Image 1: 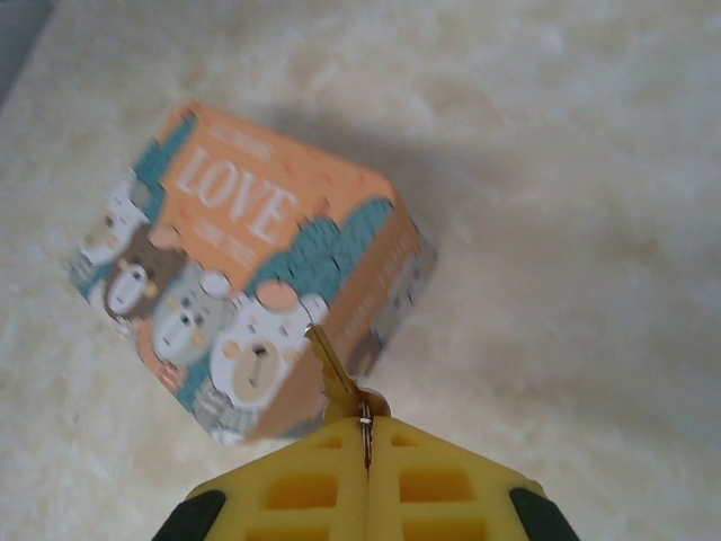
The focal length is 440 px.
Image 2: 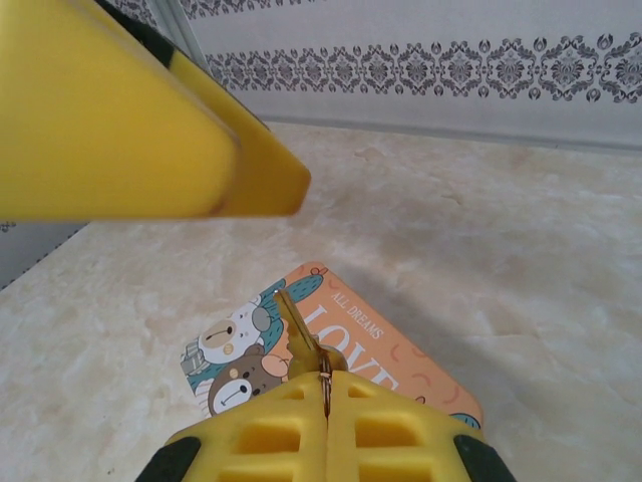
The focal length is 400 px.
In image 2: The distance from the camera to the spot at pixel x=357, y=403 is 0.07 metres.
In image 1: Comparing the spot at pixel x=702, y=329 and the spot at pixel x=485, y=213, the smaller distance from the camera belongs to the spot at pixel x=702, y=329.
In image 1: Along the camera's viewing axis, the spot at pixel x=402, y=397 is 0.22 metres out.
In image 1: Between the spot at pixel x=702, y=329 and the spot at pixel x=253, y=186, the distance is 0.21 metres.
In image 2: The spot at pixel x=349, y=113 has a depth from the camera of 0.65 metres.
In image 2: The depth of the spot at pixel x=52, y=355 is 0.43 metres.
